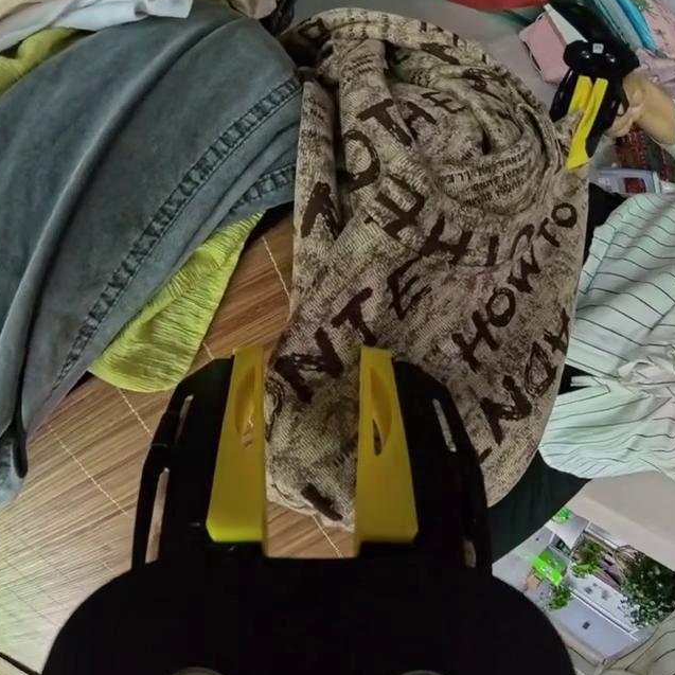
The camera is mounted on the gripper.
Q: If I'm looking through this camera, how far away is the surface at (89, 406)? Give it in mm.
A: 183 millimeters.
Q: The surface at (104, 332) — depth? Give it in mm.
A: 156 millimeters.
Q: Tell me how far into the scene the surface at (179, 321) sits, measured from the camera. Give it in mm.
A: 199 millimeters.
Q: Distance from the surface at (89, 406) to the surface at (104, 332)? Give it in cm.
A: 8.0 centimeters.
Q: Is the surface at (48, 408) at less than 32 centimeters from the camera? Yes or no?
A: Yes.
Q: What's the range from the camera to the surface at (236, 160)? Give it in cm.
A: 16.1 centimeters.
